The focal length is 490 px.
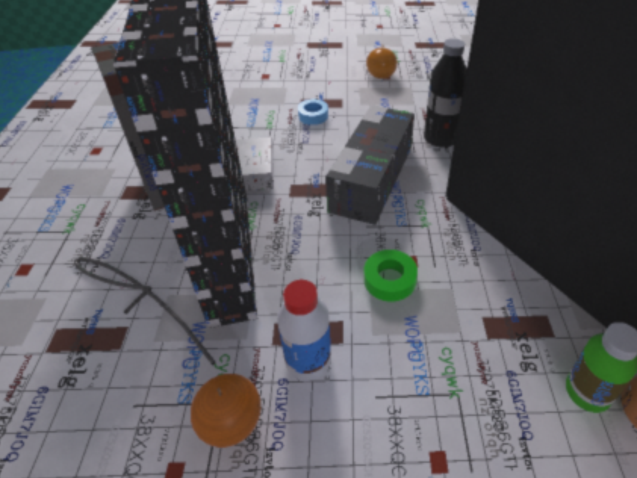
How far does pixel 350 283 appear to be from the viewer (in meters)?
0.59

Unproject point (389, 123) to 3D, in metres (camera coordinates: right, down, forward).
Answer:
(0.104, -0.170, 0.704)

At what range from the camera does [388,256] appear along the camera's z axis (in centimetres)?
59.5

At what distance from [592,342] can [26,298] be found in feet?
1.99

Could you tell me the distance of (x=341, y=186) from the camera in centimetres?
63.1

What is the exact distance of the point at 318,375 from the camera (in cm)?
51.5

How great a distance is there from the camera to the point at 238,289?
526mm

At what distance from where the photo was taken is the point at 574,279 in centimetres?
53.9

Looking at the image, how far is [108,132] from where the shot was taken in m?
0.83

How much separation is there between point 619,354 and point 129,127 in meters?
0.57

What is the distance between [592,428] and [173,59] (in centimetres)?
48.6

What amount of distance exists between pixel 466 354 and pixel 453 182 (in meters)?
0.24

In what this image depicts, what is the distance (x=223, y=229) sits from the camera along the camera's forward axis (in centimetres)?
46.0

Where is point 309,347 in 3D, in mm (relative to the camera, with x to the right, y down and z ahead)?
(-7, 99, 470)

